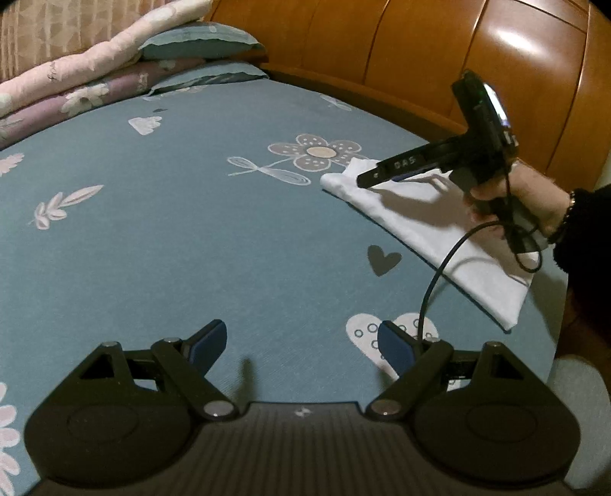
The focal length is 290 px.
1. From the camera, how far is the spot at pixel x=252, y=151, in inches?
16.6
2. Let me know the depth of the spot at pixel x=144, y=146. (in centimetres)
40.6
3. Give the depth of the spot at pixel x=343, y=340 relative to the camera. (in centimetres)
20.8
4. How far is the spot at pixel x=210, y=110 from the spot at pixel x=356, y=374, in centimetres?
61.9
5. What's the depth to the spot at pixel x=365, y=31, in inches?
23.0
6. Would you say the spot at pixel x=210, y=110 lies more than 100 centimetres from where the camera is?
No.
